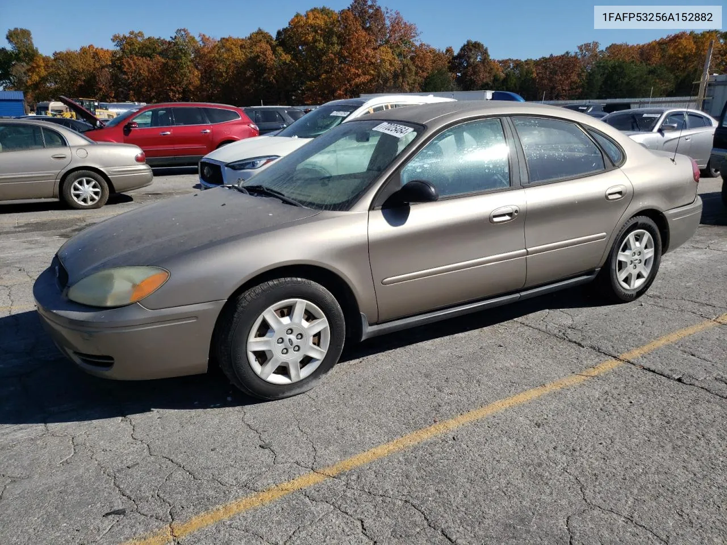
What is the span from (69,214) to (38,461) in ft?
24.4

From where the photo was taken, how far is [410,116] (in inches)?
166

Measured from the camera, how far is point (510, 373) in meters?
3.76

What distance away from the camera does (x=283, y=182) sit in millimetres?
4219

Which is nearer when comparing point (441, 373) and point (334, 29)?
point (441, 373)

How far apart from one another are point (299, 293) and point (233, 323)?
0.39 meters

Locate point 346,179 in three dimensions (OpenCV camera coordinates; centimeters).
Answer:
(-11, -60, 392)

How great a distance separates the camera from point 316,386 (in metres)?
3.59

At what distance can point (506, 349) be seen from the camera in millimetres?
4113

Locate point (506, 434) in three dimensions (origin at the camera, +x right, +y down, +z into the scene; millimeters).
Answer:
(719, 816, 3068)

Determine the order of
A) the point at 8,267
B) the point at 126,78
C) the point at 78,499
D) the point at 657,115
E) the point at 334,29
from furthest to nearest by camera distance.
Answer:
the point at 126,78 > the point at 334,29 > the point at 657,115 > the point at 8,267 > the point at 78,499

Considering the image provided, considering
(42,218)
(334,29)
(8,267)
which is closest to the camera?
(8,267)

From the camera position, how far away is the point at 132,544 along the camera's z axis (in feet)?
7.66

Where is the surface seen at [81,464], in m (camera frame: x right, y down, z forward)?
(-1.32, 0.90, 2.85)

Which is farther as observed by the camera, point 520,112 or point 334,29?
point 334,29

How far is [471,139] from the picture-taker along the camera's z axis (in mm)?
4043

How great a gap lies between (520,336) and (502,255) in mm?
678

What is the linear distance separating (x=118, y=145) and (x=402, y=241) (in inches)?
315

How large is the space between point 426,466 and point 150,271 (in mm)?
1695

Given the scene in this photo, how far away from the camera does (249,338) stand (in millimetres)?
3256

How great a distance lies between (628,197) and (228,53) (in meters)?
70.7

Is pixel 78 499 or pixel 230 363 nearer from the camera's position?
pixel 78 499

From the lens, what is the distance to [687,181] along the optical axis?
5035mm
